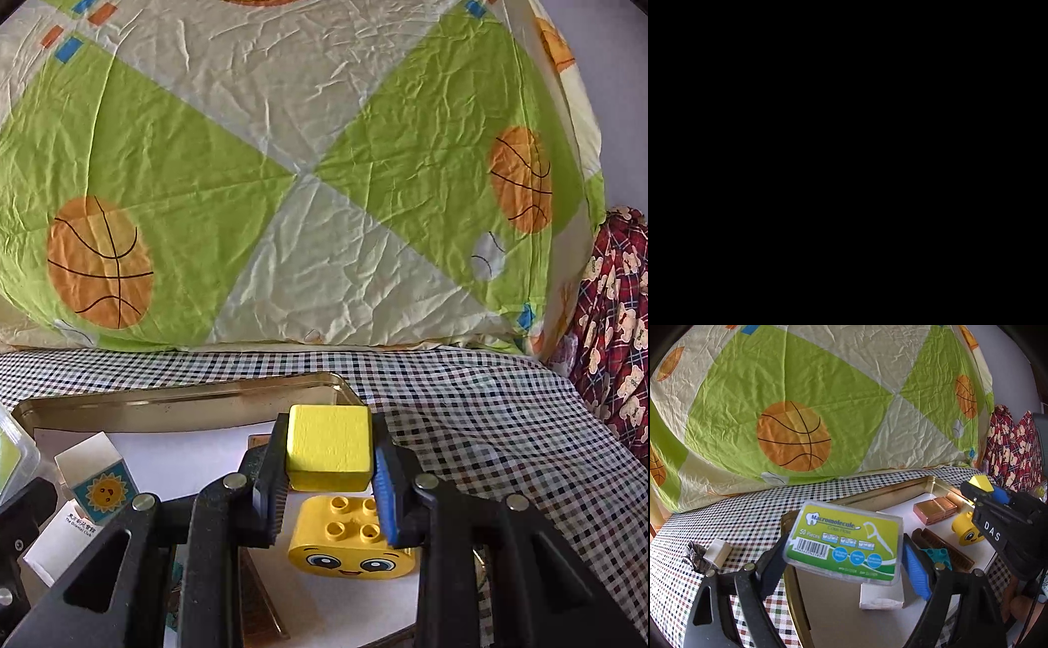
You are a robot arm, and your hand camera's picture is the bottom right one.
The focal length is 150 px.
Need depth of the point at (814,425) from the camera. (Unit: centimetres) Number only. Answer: 28.8
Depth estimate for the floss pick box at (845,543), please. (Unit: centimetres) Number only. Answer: 9.4
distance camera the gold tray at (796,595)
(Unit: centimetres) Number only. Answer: 12.1
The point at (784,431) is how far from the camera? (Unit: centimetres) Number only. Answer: 27.6
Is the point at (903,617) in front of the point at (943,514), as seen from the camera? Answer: Yes.
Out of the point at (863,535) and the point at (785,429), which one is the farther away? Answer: point at (785,429)
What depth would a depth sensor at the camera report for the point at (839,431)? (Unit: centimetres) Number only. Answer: 30.4
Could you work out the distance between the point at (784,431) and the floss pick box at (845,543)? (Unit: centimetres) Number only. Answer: 27.4
